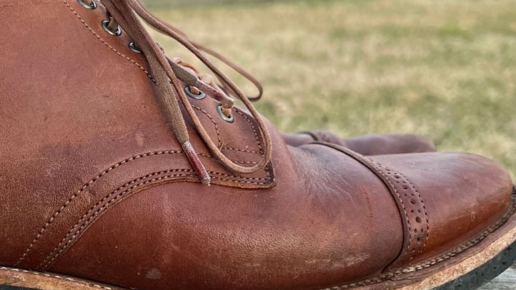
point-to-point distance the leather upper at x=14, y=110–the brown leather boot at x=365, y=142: 20 centimetres
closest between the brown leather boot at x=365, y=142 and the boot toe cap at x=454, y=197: the boot toe cap
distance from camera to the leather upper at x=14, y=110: 44 centimetres
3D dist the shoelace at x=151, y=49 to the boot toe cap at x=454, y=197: 13 centimetres
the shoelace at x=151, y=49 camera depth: 46 centimetres
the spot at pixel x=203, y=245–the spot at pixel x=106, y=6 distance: 10 centimetres
